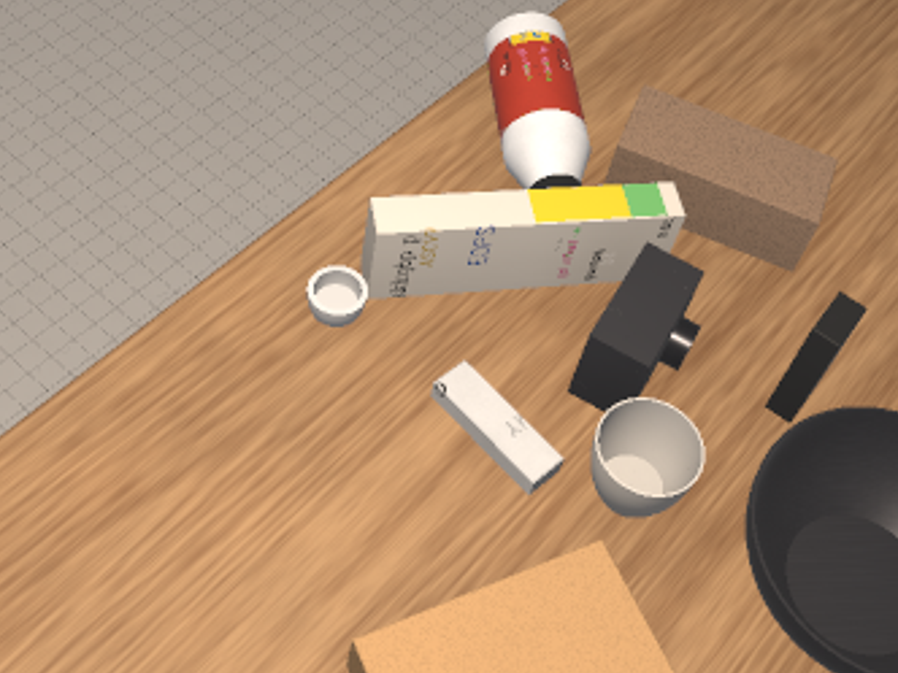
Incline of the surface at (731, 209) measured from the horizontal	90 deg
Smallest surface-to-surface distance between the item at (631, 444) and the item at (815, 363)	6.5 centimetres
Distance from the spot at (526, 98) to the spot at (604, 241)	9.8 centimetres
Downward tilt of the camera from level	56 deg
